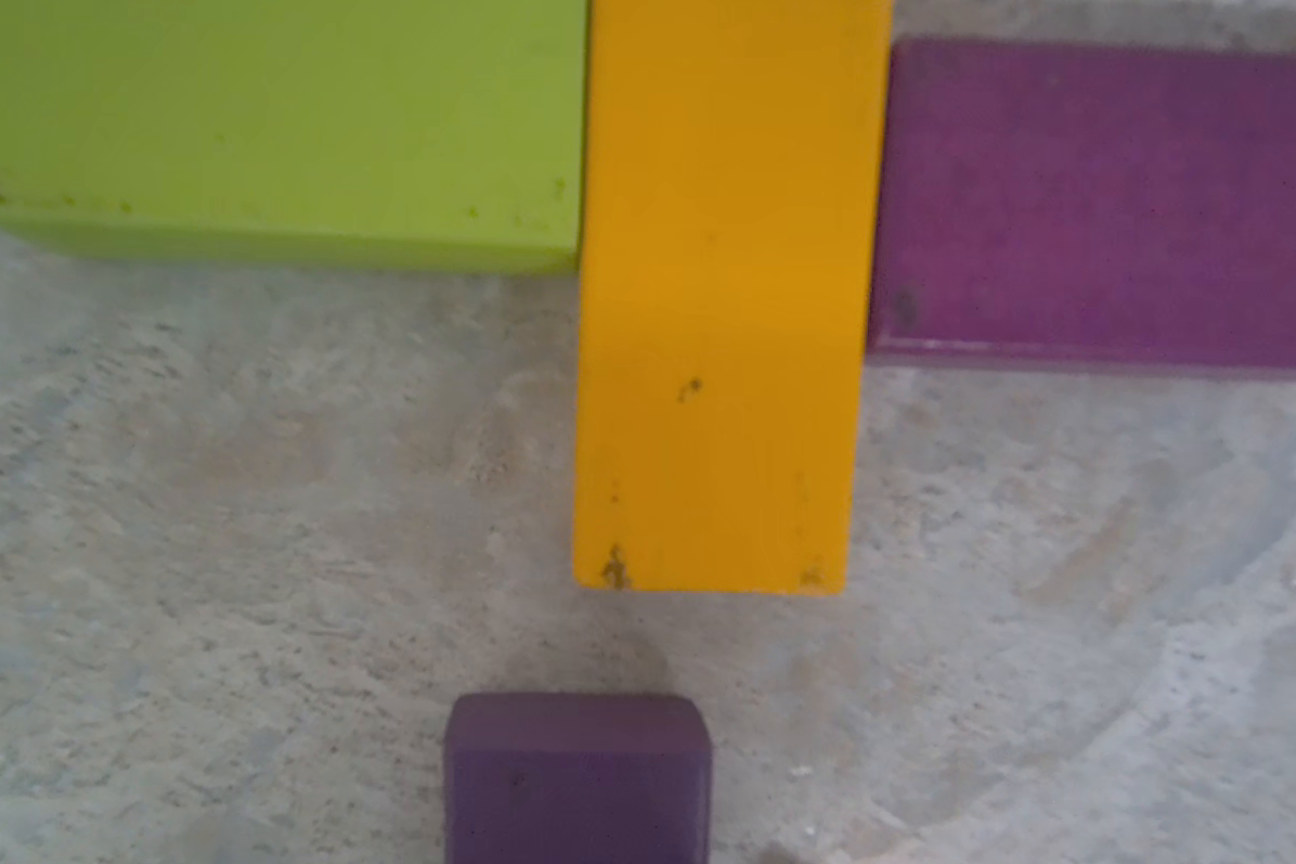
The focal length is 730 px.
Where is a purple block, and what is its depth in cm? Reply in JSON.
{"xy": [575, 830], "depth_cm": 7.7}
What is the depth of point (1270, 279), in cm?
7.3
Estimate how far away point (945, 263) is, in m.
0.073
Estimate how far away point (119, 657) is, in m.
0.090
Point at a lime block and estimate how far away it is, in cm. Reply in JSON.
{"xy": [273, 67], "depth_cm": 6.9}
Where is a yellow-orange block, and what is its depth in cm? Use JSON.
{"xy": [721, 221], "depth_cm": 7.1}
